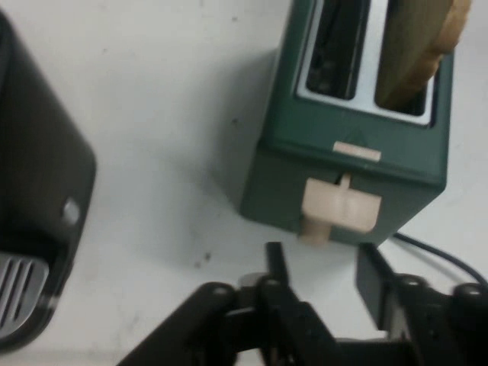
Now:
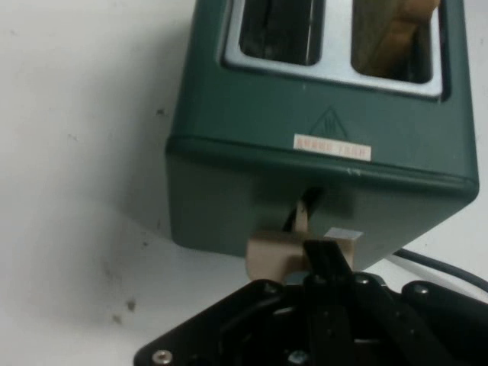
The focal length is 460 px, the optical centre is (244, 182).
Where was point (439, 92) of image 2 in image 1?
[428, 122]
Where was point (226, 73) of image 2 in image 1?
[296, 102]
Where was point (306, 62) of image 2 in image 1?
[346, 97]
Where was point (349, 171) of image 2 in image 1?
[365, 166]
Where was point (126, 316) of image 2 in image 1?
[204, 264]
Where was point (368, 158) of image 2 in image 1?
[378, 159]
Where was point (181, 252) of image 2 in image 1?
[244, 223]
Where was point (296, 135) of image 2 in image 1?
[336, 141]
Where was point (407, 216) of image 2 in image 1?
[403, 200]
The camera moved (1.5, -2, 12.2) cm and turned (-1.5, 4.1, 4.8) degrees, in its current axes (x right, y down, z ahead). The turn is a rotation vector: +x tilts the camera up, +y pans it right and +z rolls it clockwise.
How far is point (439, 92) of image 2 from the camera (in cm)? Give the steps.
Match in image 1: (428, 122)
Lens distortion: small
Without the rotation = (428, 122) rotated by (1.5, -4.1, -4.8) degrees = (386, 98)
Parallax in x = 386 - 439 = -53 px
Pixels from centre = 386 - 244 = 142 px
Depth = (focal length * move right - pixels from centre * move ahead) / parallax = (460 * 1.5 - 142 * 12.2) / (-53) = (690 - 1732.4) / (-53) = -1042.4 / (-53) = 19.7 cm
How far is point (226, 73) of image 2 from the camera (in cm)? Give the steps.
Match in image 1: (296, 102)
Lens distortion: small
Without the rotation = (296, 102) rotated by (1.5, -4.1, -4.8) degrees = (256, 87)
Parallax in x = 256 - 226 = 30 px
Pixels from centre = 256 - 244 = 12 px
Depth = (focal length * move right - pixels from centre * move ahead) / parallax = (460 * 1.5 - 12 * 12.2) / 30 = (690 - 146.4) / 30 = 543.6 / 30 = 18.1 cm
